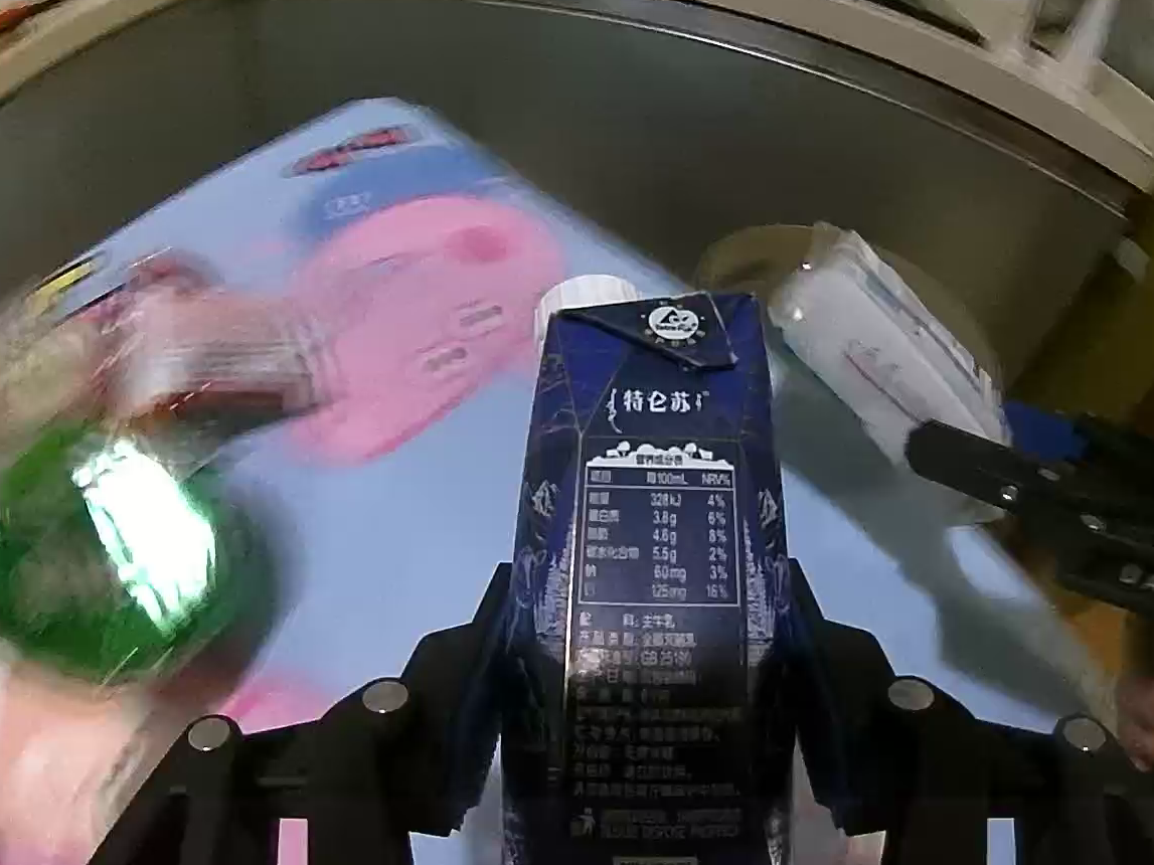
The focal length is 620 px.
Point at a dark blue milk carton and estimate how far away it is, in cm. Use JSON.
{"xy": [644, 723], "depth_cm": 8.5}
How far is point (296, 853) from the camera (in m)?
0.138
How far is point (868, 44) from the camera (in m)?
0.464
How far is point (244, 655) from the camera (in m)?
0.173
